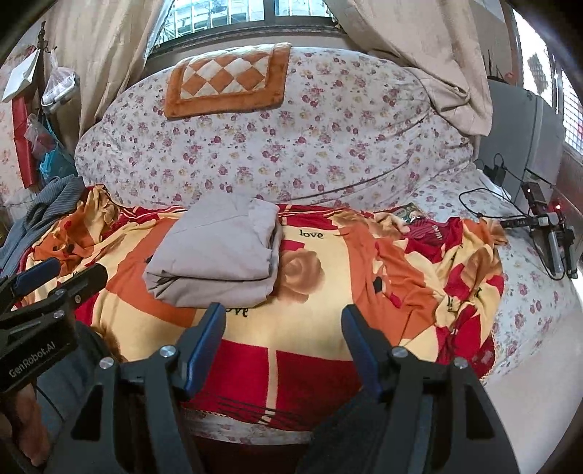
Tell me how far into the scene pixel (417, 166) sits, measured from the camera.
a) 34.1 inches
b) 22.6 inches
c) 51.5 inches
b
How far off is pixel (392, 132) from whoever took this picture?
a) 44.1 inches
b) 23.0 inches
b
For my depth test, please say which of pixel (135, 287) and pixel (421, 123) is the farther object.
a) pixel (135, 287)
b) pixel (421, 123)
b
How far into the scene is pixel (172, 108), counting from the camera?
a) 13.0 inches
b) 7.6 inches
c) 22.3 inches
c
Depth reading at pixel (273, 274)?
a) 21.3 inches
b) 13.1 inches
b
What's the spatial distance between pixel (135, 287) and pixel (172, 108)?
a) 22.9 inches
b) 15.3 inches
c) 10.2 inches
a
